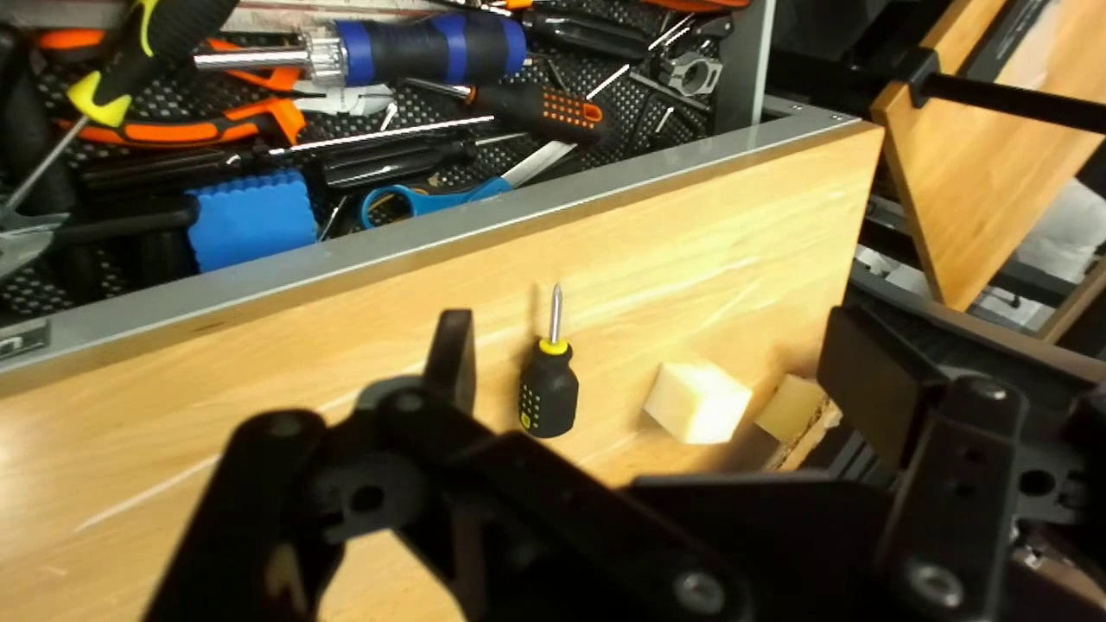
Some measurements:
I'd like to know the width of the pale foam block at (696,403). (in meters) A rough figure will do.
0.07
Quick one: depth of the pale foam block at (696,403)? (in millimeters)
441
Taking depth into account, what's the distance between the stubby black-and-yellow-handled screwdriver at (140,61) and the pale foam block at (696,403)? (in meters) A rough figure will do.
0.36
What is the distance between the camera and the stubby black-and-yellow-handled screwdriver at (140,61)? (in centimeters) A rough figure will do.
27
